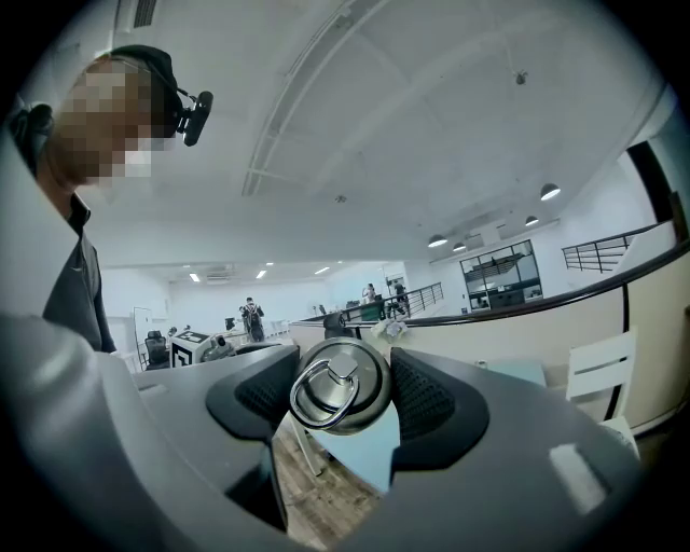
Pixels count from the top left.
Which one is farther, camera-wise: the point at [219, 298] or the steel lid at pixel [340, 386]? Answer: The point at [219, 298].
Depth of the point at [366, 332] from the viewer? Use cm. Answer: 131.3 centimetres.
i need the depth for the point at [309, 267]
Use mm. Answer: 5399 millimetres.
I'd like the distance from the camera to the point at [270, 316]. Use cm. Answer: 454.2 centimetres.
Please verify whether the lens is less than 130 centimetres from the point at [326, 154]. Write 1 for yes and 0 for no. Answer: 0
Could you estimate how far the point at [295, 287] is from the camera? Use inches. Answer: 206.6 inches.
